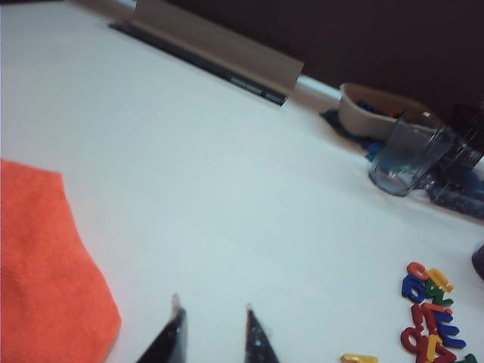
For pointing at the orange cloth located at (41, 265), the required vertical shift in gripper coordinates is down.
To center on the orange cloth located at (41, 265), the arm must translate left.
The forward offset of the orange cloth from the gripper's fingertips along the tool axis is 8.6 cm.
